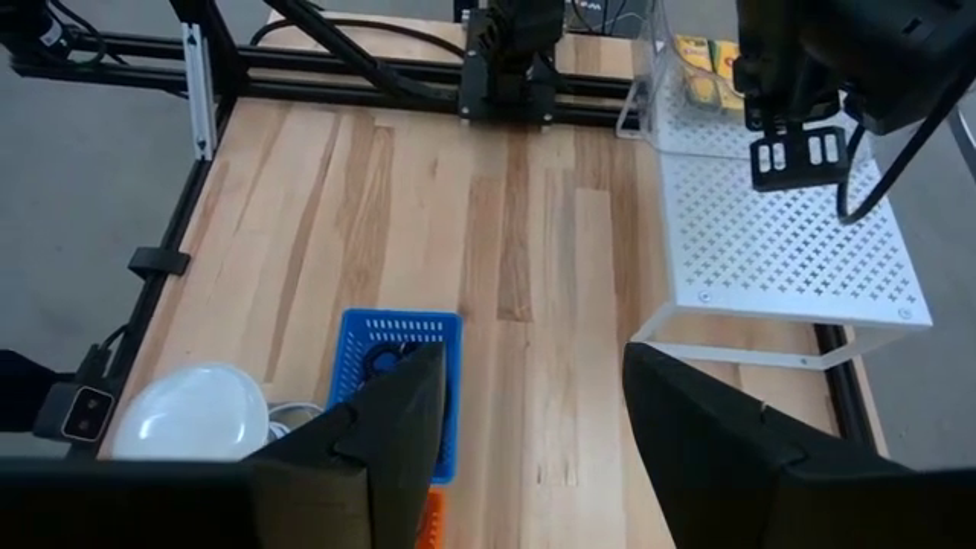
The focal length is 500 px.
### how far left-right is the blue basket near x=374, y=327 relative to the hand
0.127m left

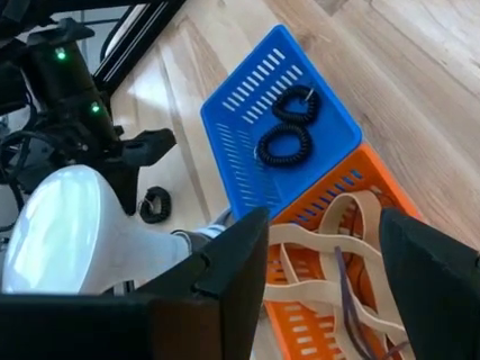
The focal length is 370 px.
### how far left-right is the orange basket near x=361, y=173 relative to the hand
0.036m right

